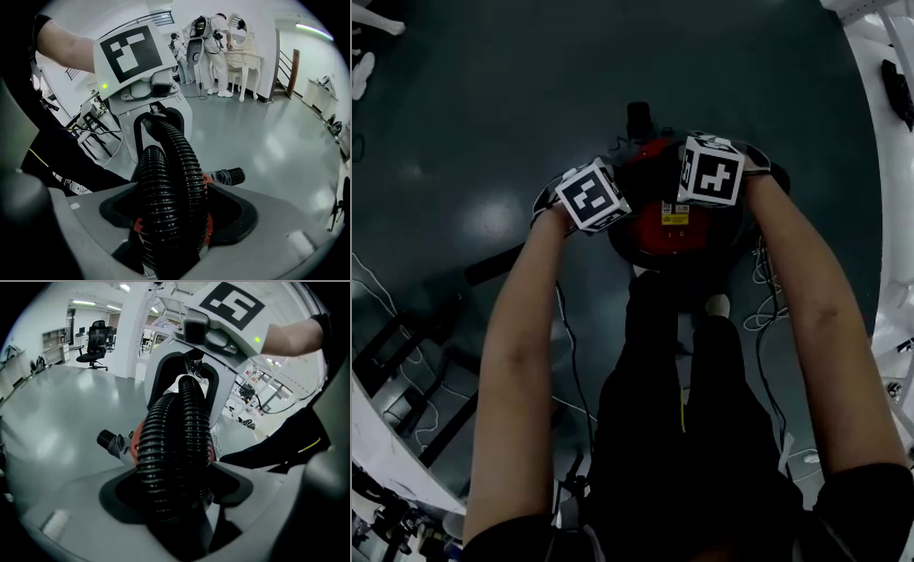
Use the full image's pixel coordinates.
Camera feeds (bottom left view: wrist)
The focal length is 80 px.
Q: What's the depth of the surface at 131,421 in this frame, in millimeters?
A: 663
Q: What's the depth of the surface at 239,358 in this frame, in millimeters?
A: 89
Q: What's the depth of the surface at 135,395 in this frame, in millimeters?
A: 860
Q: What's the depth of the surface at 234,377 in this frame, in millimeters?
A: 100
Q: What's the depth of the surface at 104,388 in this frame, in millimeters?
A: 751
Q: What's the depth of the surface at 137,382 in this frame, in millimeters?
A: 1023
